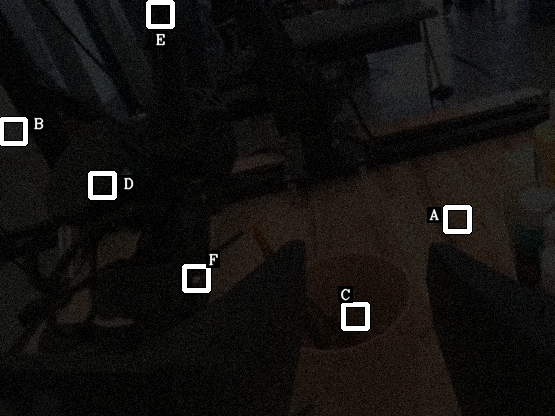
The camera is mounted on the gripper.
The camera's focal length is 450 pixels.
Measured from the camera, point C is eleven inches away.
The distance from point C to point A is ten inches.
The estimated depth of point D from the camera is twelve inches.
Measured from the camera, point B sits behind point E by one hundred seventy-five inches.
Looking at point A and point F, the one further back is point A.
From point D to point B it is two hundred seven inches.
